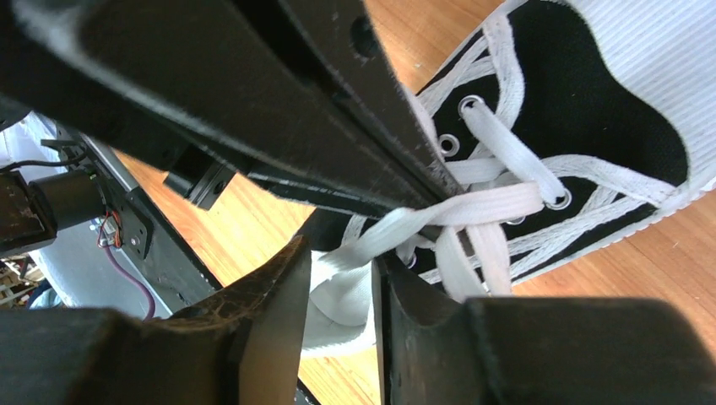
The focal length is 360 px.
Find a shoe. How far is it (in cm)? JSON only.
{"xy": [565, 114], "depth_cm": 11.8}
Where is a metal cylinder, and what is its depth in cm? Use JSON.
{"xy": [67, 194], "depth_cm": 40.5}
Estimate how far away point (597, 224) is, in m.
0.122
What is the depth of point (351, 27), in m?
0.077
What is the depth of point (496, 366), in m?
0.030
